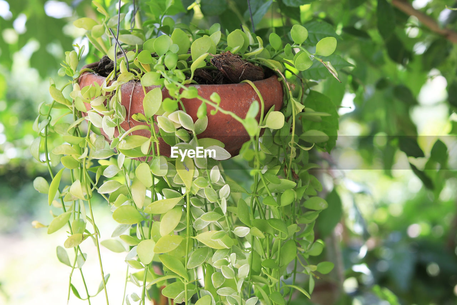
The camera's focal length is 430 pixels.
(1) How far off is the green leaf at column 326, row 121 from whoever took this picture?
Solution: The distance between the camera and the green leaf at column 326, row 121 comes out to 22.8 inches.
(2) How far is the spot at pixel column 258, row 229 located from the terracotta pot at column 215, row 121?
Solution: The distance of the spot at pixel column 258, row 229 from the terracotta pot at column 215, row 121 is about 4.8 inches.
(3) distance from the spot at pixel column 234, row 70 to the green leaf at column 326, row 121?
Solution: The Euclidean distance from the spot at pixel column 234, row 70 to the green leaf at column 326, row 121 measures 6.2 inches.
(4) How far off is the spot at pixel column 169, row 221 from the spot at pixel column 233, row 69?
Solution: The estimated distance from the spot at pixel column 169, row 221 to the spot at pixel column 233, row 69 is 7.3 inches.
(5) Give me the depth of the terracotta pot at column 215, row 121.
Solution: The distance from the camera to the terracotta pot at column 215, row 121 is 18.3 inches.
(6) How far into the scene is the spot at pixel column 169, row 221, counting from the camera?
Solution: Looking through the camera, the spot at pixel column 169, row 221 is about 17.6 inches away.
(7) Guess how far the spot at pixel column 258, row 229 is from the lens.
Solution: By my estimate, the spot at pixel column 258, row 229 is 18.0 inches from the camera.
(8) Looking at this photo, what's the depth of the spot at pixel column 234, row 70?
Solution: In camera coordinates, the spot at pixel column 234, row 70 has a depth of 19.5 inches.
